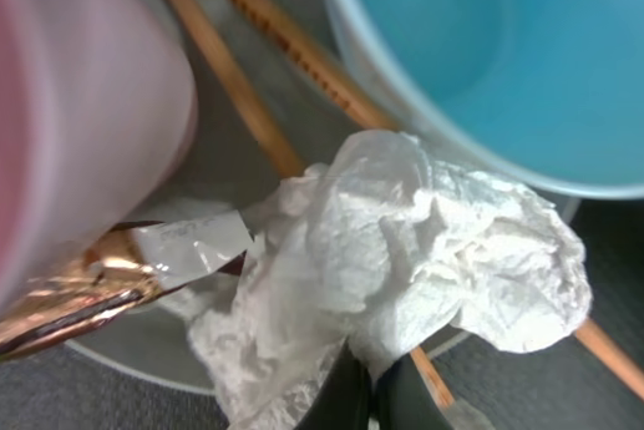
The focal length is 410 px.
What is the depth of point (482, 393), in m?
0.165
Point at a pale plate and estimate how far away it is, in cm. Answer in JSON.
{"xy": [127, 354], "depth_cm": 13.7}
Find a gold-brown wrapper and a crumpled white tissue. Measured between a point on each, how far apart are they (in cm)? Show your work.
Gold-brown wrapper: at (66, 292), depth ≈ 8.9 cm
Crumpled white tissue: at (402, 256), depth ≈ 9.0 cm
Offset across the image ≈ 7.5 cm
Depth offset = 9.0 − 8.9 = 0.1 cm
Total distance = √(offset across the image² + depth offset²) = √(7.5² + 0.1²) = 7.5 cm
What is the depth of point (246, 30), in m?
0.122
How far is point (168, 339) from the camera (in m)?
0.138
